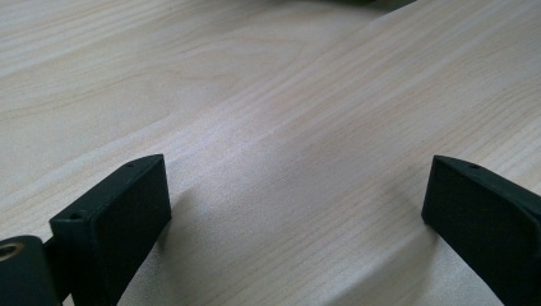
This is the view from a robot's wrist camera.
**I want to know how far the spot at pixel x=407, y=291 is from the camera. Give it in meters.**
0.120

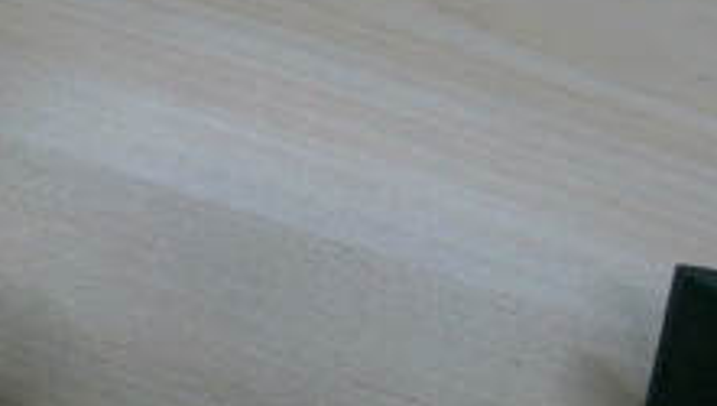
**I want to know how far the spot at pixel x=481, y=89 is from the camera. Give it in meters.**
0.171

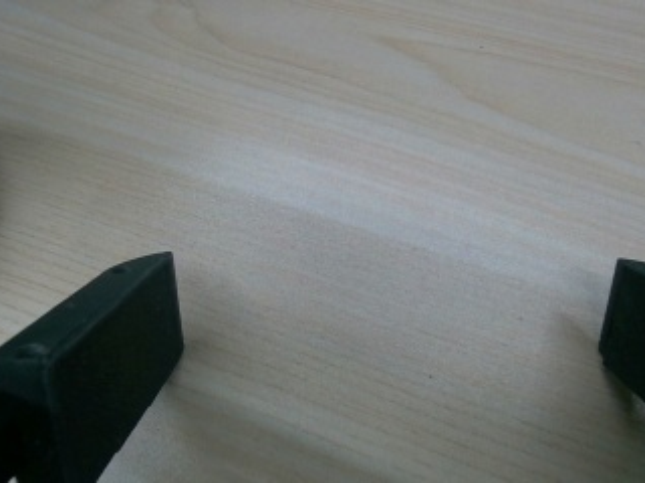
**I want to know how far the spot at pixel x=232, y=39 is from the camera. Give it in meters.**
0.195

